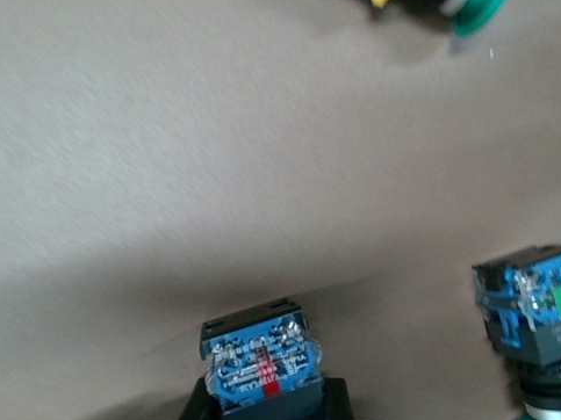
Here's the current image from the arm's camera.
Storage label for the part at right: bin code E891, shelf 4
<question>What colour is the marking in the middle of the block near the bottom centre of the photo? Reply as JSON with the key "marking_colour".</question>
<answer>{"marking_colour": "red"}</answer>
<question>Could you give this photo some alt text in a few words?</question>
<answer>Electrical parts on a plain beige surface</answer>
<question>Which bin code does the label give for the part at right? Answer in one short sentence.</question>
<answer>The label gives bin code E891.</answer>
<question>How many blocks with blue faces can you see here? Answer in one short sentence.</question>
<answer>There are two blocks with blue faces.</answer>
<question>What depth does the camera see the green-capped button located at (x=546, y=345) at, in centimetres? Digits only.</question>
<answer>16.1</answer>
